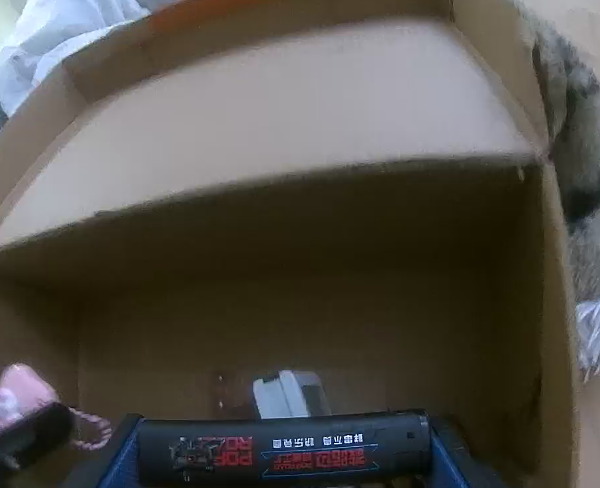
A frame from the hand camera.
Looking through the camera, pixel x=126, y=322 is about 25.2 cm away.
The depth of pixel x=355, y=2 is 23.1 cm.
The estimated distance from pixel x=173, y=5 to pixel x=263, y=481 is 29.1 cm.
